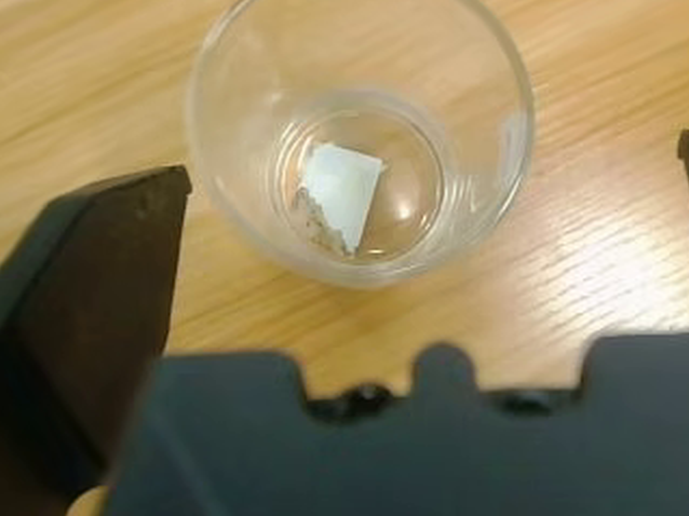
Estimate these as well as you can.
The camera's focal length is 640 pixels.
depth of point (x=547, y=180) Roughly 21cm.
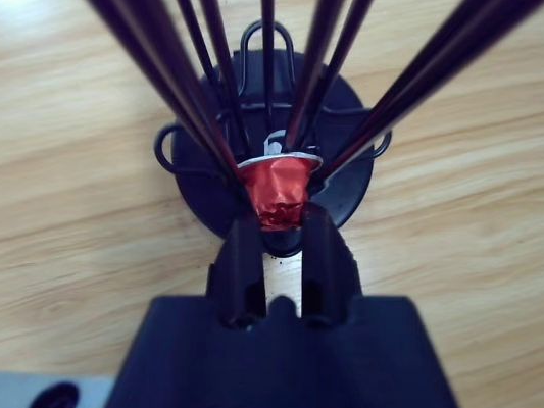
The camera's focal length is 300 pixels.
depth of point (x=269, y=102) Roughly 17cm.
